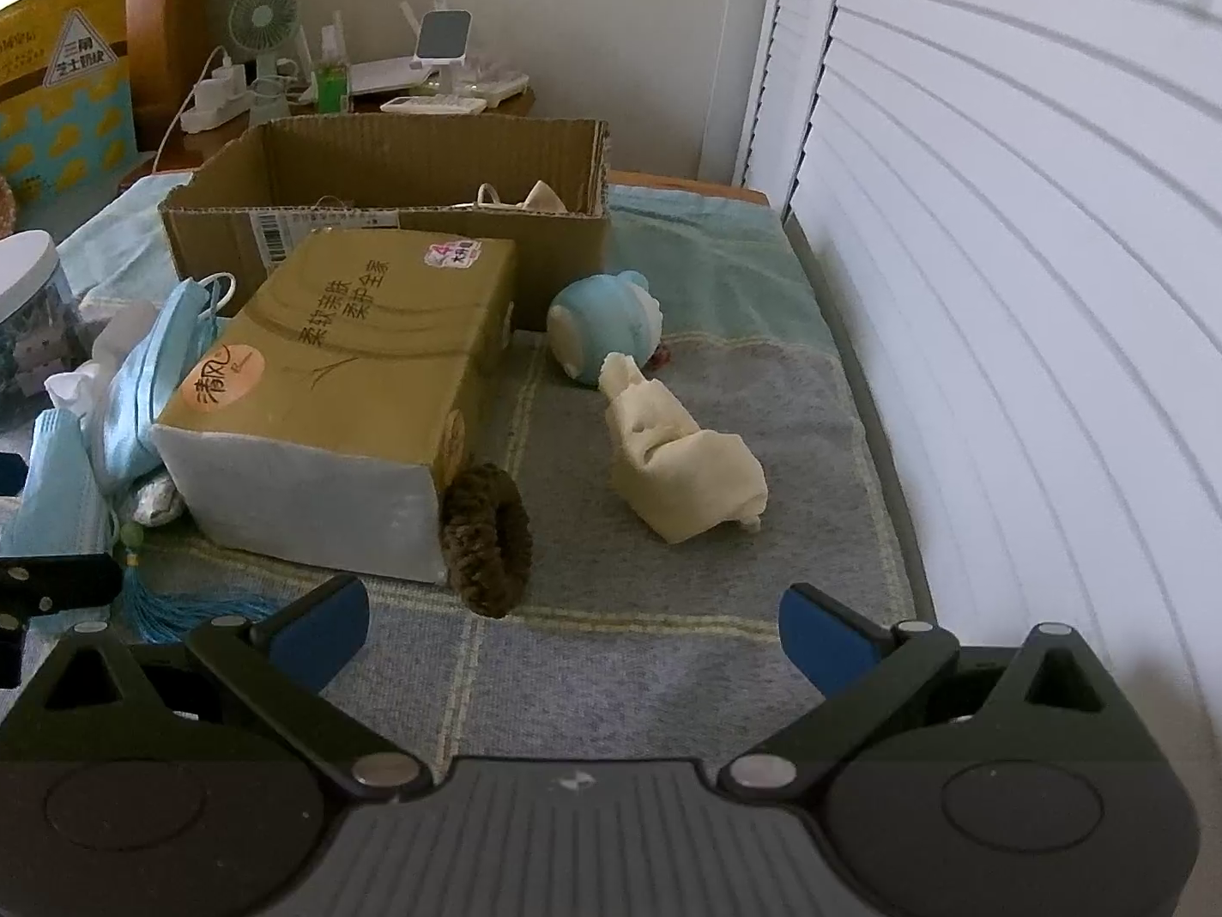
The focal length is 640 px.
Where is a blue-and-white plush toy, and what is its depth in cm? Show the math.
Pixel: (600, 314)
Edges: (550, 349), (658, 302)
Size in the image = √((658 − 550)² + (349 − 302)²) = 118 px
Physical size ≈ 5.0 cm
Depth = focal length × physical size ÷ size in the image = 640 × 5.0 ÷ 118 = 27.1 cm
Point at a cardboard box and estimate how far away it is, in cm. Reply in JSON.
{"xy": [295, 175], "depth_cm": 37.3}
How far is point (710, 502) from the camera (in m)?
0.204
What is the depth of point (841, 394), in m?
0.288
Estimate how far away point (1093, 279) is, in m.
0.139
